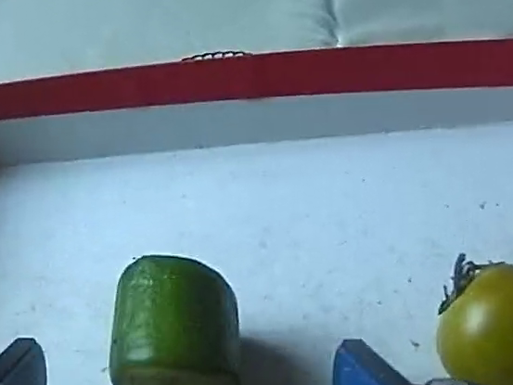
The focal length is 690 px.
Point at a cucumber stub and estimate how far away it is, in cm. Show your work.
Pixel: (175, 322)
Opposite edges: (111, 333), (238, 333)
Size in the image = 238 - 111 = 127 px
Actual size: about 3.1 cm
Depth = focal length * actual size / size in the image = 690 * 3.1 / 127 = 16.8 cm
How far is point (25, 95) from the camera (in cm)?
25.0
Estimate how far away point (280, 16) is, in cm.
33.9
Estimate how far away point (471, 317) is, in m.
0.16
